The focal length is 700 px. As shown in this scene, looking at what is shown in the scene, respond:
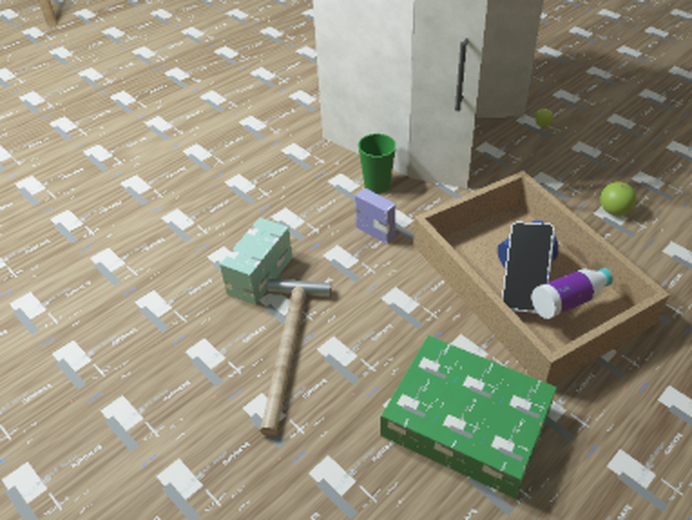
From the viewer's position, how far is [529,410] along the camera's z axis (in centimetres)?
101.8

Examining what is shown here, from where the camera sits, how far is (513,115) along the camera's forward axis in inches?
63.42

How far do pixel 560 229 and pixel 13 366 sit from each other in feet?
3.21

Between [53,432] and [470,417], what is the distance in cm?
62.2

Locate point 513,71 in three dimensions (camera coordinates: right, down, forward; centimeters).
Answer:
(37.6, -42.3, 152.6)

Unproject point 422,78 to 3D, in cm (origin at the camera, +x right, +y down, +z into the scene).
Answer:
(14.5, -34.0, 129.1)

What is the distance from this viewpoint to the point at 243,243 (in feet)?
4.09

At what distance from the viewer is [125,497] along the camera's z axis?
102.3 cm

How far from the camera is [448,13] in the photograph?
1.18m

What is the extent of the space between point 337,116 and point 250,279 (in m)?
0.48

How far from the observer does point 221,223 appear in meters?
1.40

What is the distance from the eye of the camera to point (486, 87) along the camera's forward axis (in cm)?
155.8

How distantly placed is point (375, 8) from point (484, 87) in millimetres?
404

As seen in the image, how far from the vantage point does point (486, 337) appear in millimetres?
1182

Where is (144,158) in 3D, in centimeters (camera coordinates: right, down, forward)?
(-43.9, -22.3, 155.3)

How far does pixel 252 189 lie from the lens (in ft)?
4.82
